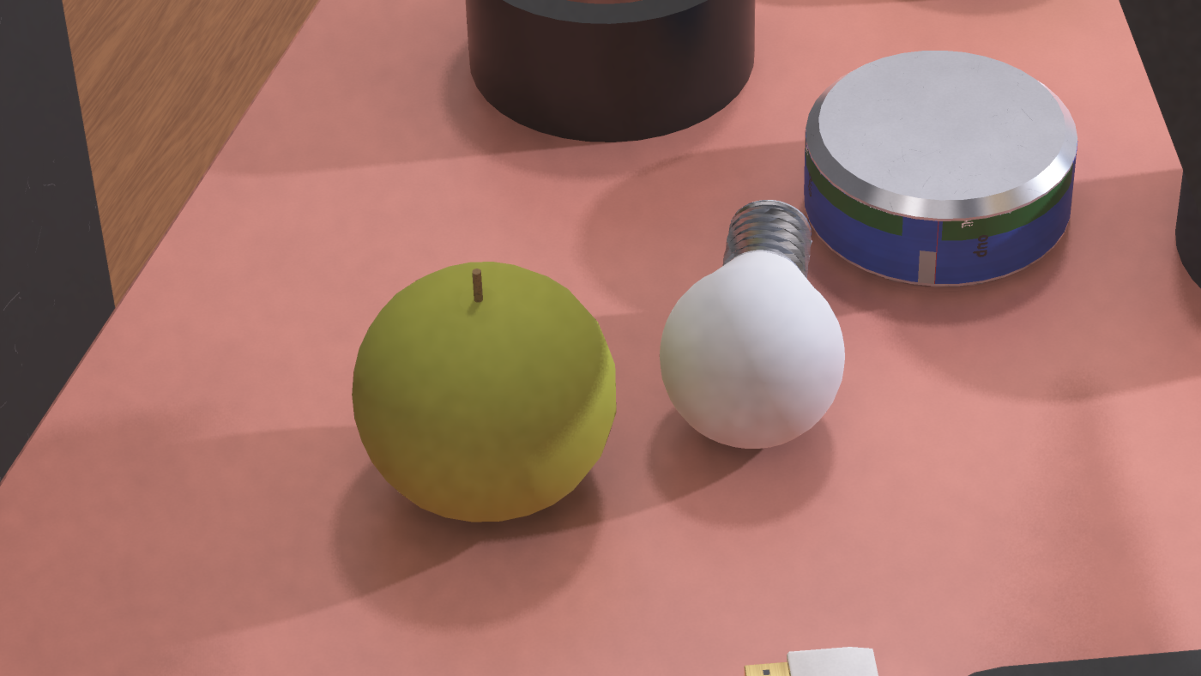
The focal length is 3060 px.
Question: What distance separates the point at 485,258 from the camera?
Answer: 0.968 m

Question: What distance separates the bulb at 755,337 from the camera?
Answer: 0.863 m

Question: What distance separates the can at 939,168 from the camera?
Answer: 0.940 m

Question: What distance separates the point at 1122,3 from the camera?
Answer: 0.862 m

Question: What distance separates the point at 956,149 from the camera?
Answer: 0.947 m

Question: What distance separates the point at 1083,43 from the camera?
Answer: 1.046 m

Question: How far off is the point at 902,139 from whoever took this picture?
Answer: 0.951 m

